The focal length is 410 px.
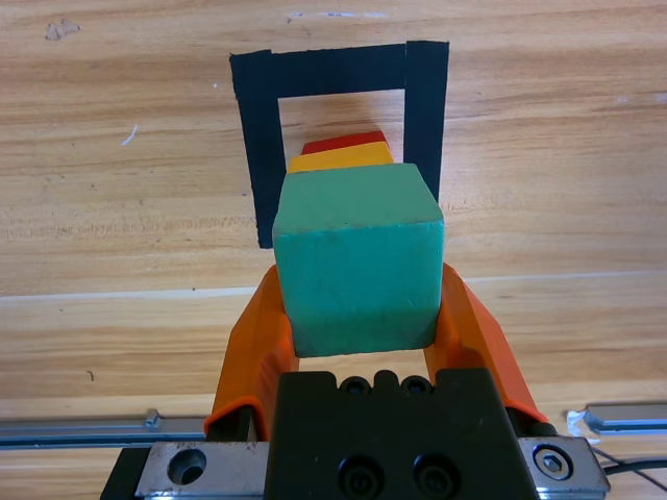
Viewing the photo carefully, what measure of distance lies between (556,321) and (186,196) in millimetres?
241

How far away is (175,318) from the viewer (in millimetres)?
267

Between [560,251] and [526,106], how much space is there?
0.09 metres

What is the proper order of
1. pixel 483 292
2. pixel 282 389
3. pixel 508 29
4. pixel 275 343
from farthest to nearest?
pixel 483 292, pixel 508 29, pixel 275 343, pixel 282 389

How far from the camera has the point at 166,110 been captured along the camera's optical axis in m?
0.20

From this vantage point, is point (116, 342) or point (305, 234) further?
point (116, 342)

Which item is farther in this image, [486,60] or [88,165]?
[88,165]

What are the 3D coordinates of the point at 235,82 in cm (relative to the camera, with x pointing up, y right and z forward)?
(8.3, -4.7, 19.8)

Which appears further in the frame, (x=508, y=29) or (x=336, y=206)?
(x=508, y=29)

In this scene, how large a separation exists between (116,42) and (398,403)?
20.5 cm

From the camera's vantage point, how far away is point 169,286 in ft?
0.84

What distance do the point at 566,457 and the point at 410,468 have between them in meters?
0.03

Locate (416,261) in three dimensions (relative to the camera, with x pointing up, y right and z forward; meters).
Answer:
(-0.002, 0.020, 0.100)

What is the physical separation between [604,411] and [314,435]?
315 millimetres

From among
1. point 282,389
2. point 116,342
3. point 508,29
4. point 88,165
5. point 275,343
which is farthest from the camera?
point 116,342

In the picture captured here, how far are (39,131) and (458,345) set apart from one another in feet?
0.76

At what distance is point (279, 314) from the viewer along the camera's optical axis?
109mm

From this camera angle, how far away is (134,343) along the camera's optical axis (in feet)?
0.91

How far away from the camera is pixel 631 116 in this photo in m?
0.20

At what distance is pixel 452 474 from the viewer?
63mm

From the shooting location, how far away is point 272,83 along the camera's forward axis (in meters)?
0.20

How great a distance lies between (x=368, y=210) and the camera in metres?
0.10

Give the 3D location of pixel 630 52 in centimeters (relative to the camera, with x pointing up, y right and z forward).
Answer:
(9.3, 13.8, 18.9)
